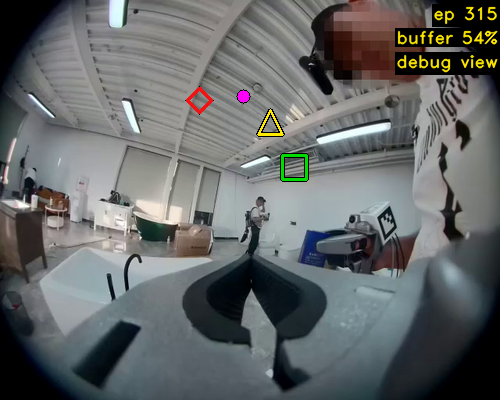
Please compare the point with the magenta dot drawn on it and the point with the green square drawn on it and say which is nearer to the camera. The point with the magenta dot drawn on it.
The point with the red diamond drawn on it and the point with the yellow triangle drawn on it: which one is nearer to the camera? The point with the red diamond drawn on it.
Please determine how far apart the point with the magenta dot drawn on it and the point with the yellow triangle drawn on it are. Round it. Approx. 0.7 m.
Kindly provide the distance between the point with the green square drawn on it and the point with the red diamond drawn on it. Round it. Approx. 2.9 m.
